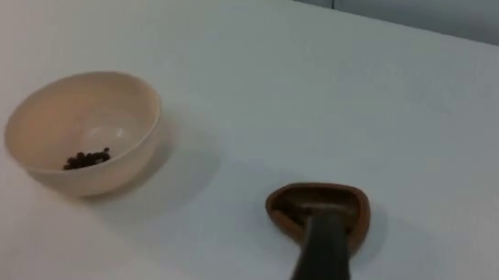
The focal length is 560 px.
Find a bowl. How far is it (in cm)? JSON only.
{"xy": [83, 130], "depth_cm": 60.5}
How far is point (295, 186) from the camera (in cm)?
52.2
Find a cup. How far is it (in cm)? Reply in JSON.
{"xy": [316, 204], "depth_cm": 52.2}
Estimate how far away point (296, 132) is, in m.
0.610
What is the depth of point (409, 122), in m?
0.613
